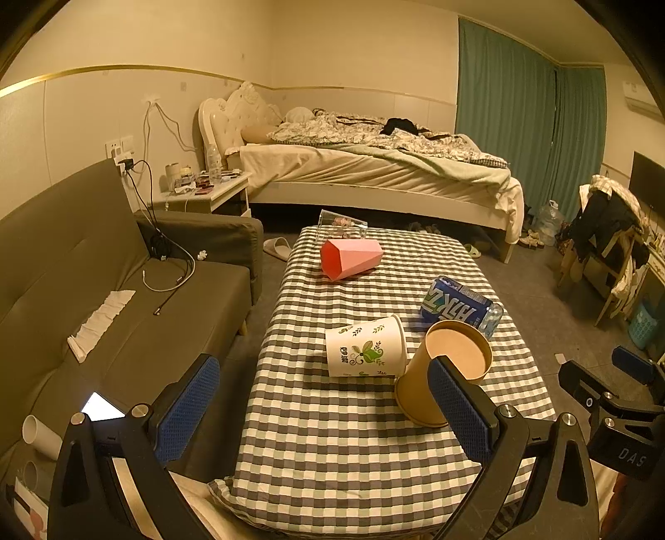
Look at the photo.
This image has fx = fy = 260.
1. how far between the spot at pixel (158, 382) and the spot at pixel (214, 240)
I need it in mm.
530
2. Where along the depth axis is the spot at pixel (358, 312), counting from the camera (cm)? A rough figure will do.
37
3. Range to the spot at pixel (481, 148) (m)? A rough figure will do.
2.34
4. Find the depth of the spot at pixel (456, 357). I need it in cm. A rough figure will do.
21
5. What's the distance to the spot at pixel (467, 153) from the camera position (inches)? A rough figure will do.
50
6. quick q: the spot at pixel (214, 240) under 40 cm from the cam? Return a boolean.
False
